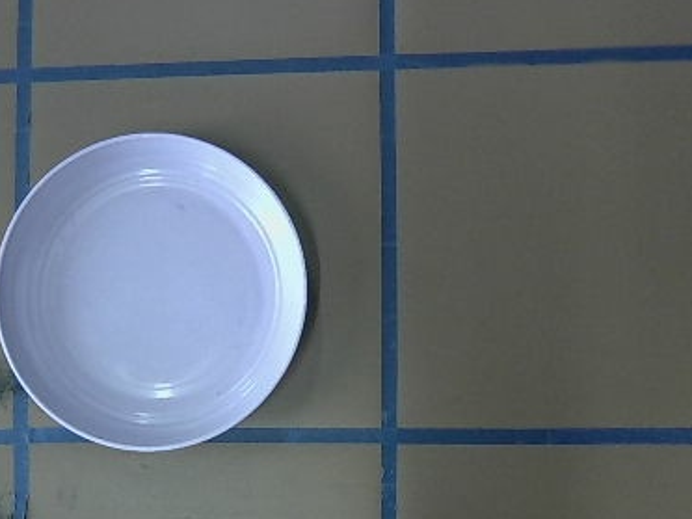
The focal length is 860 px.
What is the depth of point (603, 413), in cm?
52.6
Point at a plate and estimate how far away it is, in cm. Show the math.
Pixel: (153, 283)
Opposite edges: (150, 134), (150, 449)
Apparent size = 449 - 134 = 315 px
Physical size ≈ 19.5 cm
Depth = focal length × physical size / apparent size = 860 × 19.5 / 315 = 53.2 cm
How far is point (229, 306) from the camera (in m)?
0.545
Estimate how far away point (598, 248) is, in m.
0.529
